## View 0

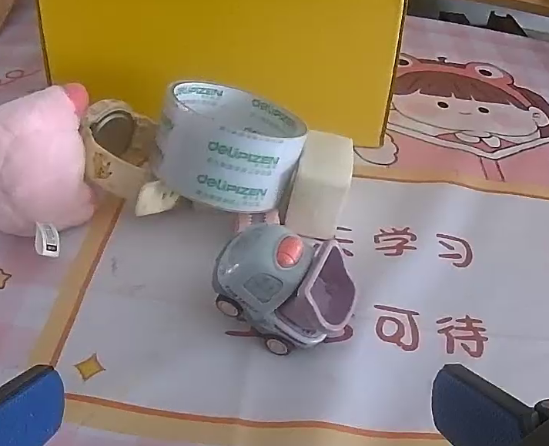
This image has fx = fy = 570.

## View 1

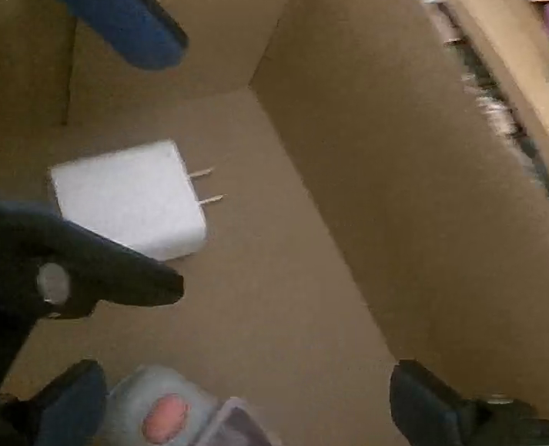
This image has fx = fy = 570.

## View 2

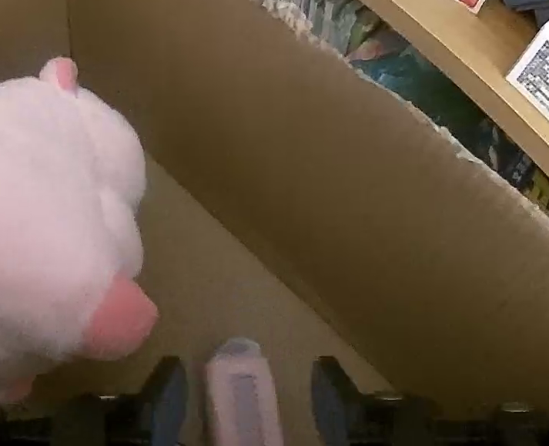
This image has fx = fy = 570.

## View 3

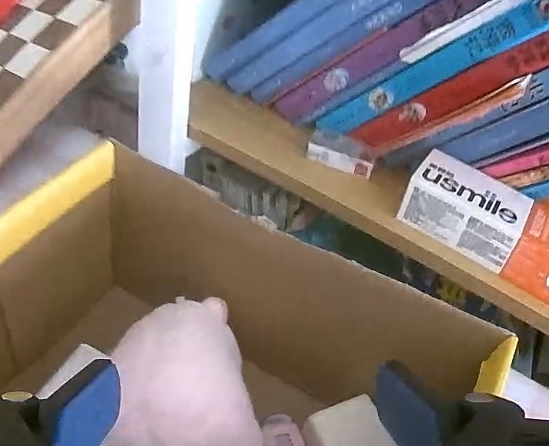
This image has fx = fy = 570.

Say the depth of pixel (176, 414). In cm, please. around 24 centimeters
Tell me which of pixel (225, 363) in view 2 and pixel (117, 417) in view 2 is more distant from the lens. pixel (225, 363) in view 2
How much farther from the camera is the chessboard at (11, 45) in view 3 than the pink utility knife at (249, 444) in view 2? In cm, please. 25 centimeters
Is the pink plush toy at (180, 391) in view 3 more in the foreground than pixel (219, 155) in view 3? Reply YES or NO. YES
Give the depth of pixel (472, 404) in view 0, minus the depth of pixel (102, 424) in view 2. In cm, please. 2 centimeters
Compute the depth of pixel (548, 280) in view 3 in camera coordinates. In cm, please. around 38 centimeters
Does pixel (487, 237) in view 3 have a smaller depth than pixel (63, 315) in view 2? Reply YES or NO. NO
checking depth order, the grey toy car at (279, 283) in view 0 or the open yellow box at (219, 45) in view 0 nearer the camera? the grey toy car
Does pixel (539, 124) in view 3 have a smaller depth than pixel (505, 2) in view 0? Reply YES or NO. YES
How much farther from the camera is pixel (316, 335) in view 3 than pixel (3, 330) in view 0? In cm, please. 4 centimeters
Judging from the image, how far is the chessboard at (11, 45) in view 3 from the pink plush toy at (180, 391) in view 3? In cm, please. around 34 centimeters
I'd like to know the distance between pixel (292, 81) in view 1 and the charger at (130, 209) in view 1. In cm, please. around 10 centimeters
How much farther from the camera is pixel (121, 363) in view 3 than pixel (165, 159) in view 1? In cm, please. 5 centimeters
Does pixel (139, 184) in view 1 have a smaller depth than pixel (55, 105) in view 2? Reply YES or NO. NO
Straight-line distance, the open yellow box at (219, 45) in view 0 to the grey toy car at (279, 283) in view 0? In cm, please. around 19 centimeters
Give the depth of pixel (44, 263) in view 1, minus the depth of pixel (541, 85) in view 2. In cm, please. -16 centimeters
